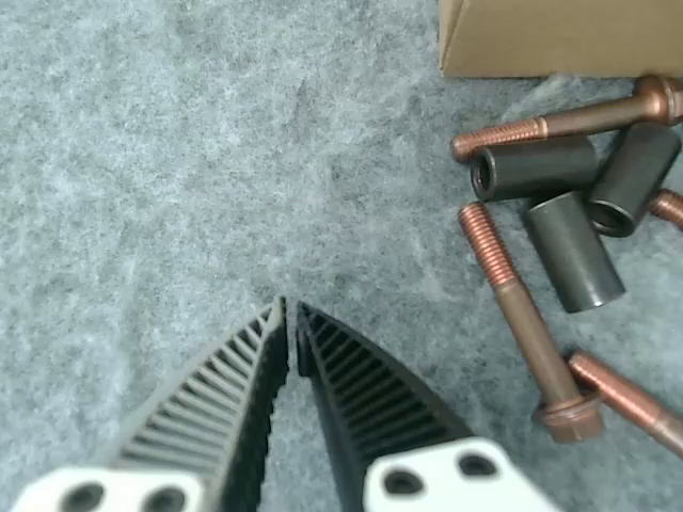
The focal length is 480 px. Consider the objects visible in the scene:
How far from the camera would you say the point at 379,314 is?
0.152 metres

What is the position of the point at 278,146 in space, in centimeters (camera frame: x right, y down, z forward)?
(-2.1, -3.8, 16.6)

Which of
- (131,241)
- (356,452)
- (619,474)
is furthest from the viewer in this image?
(131,241)

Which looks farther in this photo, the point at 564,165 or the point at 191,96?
the point at 191,96

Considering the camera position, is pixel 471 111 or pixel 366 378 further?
pixel 471 111

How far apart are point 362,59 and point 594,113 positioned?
80 millimetres

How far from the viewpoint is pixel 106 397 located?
0.149 meters

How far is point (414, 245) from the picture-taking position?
157 millimetres

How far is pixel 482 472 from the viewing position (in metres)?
0.076

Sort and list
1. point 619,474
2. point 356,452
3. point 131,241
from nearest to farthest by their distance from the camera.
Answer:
point 356,452, point 619,474, point 131,241

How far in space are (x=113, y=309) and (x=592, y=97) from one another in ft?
0.568

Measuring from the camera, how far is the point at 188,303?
0.155 meters

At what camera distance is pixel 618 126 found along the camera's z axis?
158 millimetres

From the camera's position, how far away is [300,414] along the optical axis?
0.146 meters

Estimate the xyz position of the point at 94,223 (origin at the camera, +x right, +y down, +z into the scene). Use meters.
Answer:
(-0.082, -0.011, 0.162)

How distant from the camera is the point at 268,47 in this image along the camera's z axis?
0.175 meters

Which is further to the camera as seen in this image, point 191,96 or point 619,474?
point 191,96

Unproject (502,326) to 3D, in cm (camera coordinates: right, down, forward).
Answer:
(5.1, 2.2, 15.0)

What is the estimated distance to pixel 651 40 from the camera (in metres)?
0.143

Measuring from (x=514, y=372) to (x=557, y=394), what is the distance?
15 millimetres

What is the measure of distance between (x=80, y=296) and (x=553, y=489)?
156 mm

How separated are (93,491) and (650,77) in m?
0.188

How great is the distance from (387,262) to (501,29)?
0.077 metres
